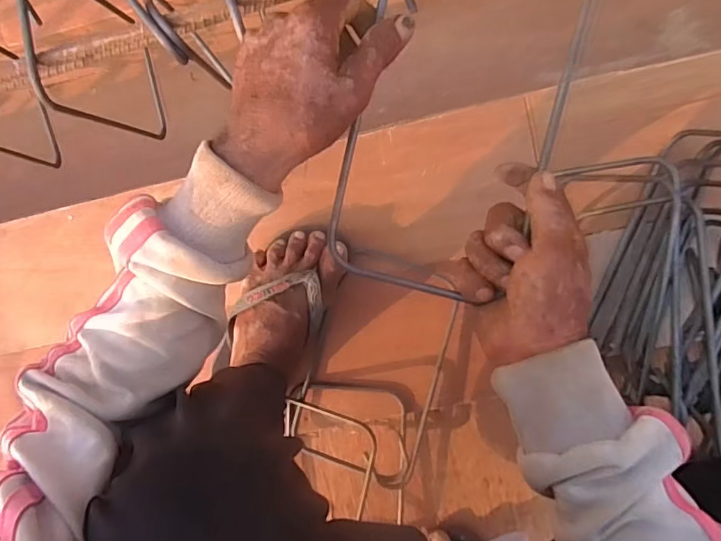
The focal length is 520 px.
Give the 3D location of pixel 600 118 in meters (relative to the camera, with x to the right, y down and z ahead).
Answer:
(0.260, -0.168, 0.588)

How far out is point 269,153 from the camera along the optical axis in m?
0.289

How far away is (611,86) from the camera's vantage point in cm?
57.6

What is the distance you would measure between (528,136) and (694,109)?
0.576 ft

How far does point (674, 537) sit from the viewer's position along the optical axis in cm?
30.6

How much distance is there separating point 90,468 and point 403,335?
0.408 m

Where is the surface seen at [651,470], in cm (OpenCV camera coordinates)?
(16.1, 11.1, 31.5)

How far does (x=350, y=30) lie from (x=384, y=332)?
1.195 ft

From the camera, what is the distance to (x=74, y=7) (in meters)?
0.568

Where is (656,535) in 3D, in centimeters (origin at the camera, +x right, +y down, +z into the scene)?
(15.9, 14.2, 30.8)

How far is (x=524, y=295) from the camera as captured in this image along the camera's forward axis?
34.3 cm

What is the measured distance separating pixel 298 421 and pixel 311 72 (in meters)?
0.467

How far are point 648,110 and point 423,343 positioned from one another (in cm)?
35.3

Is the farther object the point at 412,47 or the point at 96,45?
the point at 412,47

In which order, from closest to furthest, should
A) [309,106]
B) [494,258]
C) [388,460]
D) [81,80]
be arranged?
[309,106], [494,258], [388,460], [81,80]

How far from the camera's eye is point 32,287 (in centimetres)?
62.3

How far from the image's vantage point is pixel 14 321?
2.067 ft

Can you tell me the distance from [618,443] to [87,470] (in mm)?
287

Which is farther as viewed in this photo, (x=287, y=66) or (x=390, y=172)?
(x=390, y=172)

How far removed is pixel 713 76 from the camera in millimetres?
572

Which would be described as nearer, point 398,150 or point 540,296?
point 540,296

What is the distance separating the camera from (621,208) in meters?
0.598

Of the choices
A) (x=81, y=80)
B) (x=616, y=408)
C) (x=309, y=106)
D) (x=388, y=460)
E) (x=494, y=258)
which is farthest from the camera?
(x=81, y=80)
